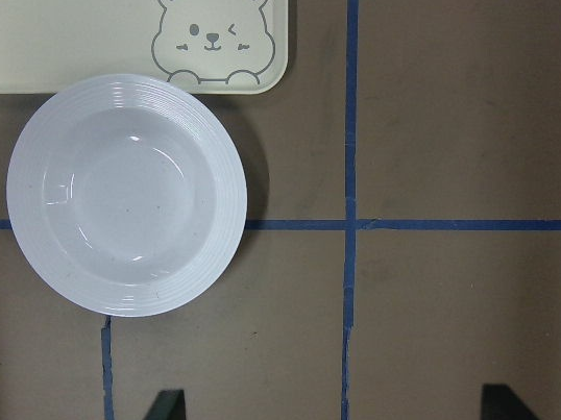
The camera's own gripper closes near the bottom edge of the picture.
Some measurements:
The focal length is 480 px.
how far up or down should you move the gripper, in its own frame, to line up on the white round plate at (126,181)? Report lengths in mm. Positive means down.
-69

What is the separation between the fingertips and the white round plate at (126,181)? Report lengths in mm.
368

